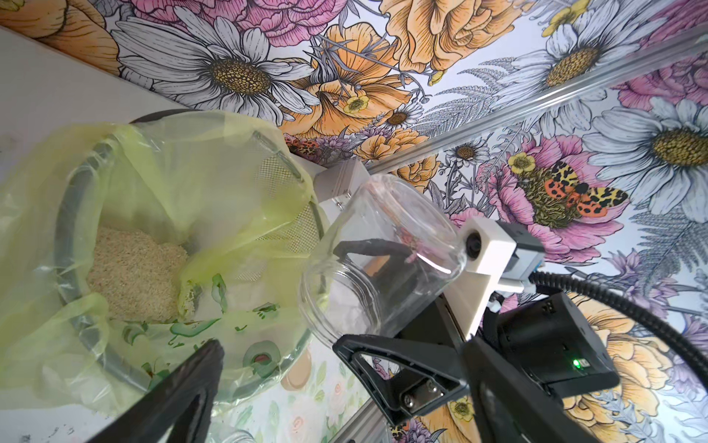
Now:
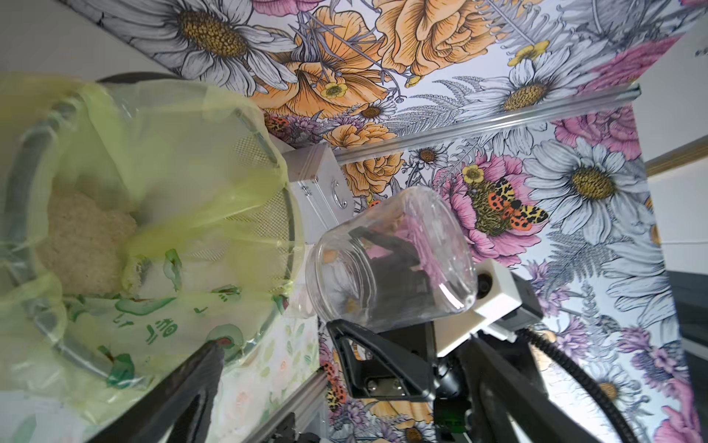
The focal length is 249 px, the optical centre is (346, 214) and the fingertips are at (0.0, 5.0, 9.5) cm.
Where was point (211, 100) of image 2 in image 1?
[230, 127]
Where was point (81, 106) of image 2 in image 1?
[116, 144]
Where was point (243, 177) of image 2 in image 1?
[272, 197]
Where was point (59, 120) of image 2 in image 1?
[98, 159]
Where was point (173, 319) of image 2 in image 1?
[216, 338]
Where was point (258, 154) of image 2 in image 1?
[283, 173]
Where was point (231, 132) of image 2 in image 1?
[255, 155]
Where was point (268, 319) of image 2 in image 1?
[304, 334]
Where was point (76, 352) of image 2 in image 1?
[116, 366]
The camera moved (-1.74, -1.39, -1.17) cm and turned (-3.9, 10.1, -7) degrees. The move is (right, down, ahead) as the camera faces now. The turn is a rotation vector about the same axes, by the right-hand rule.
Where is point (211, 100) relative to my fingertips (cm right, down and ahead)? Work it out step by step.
Match in image 1: (230, 127)
Lens distortion: small
With the camera's turn undone = (230, 127) rotated by (3.9, -10.1, 7) degrees = (181, 79)
Disparity in x = 181 − 211 = -30 px
Pixels from centre = 181 − 346 = -165 px
Depth = (focal length × move right − pixels from centre × move ahead) ÷ disparity = (249 × (-1.74) − (-165) × (-1.17)) ÷ (-30) = (-433.26 − 193.05) ÷ (-30) = -626.31 ÷ (-30) = 20.9 cm
Right of the camera ≈ -11.4 cm
Down from the camera ≈ -8.9 cm
From the fingertips = (right, down, depth) − fingertips = (-11.4, -8.9, 20.9) − (0.0, 5.0, 9.5) = (-11.4, -13.9, 11.4) cm
Between the fingers? no
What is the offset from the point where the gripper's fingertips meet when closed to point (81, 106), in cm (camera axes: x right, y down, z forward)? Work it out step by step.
Match in image 1: (116, 144)
Lens distortion: small
With the camera's turn undone = (116, 144) rotated by (3.9, -10.1, 7) degrees = (23, 70)
Disparity in x = 23 − 81 = -58 px
Pixels from centre = 23 − 346 = -323 px
Depth = (focal length × move right − pixels from centre × move ahead) ÷ disparity = (249 × (-1.74) − (-323) × (-1.17)) ÷ (-58) = (-433.26 − 377.91) ÷ (-58) = -811.17 ÷ (-58) = 14.0 cm
Right of the camera ≈ -15.0 cm
Down from the camera ≈ -5.7 cm
From the fingertips = (right, down, depth) − fingertips = (-15.0, -5.7, 14.0) − (0.0, 5.0, 9.5) = (-15.0, -10.7, 4.5) cm
Between the fingers? no
